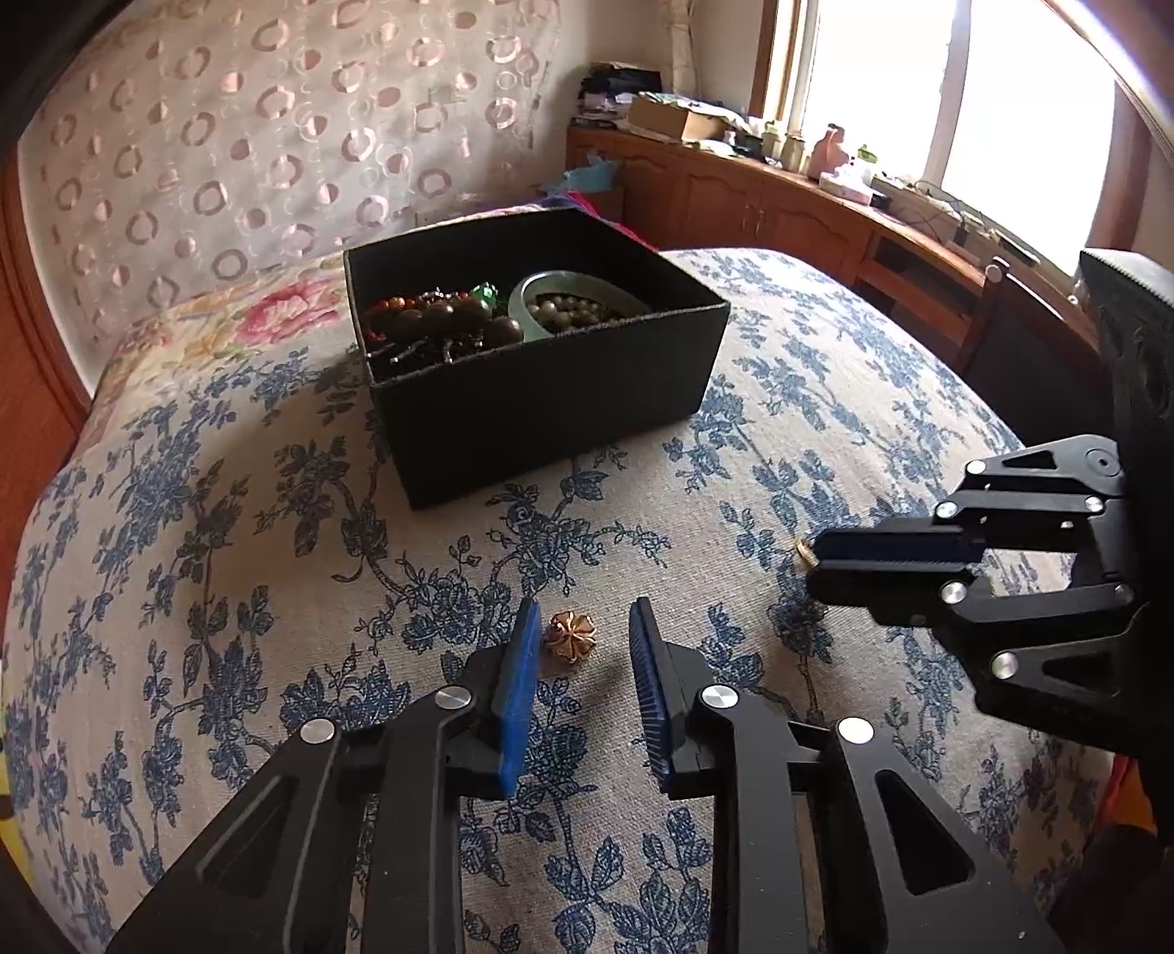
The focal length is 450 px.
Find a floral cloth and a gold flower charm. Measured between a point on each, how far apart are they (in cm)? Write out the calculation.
Floral cloth: at (221, 514), depth ≈ 14.3 cm
Gold flower charm: at (571, 636), depth ≈ 12.3 cm
Difference across the image ≈ 15.2 cm
Depth difference = 14.3 - 12.3 = 2.0 cm
Straight-line distance = √(difference across the image² + depth difference²) = √(15.2² + 2.0²) = 15.3 cm
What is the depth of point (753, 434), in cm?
19.1
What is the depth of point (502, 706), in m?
0.08
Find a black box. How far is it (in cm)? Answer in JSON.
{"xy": [543, 410], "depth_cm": 14.6}
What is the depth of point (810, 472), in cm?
18.0
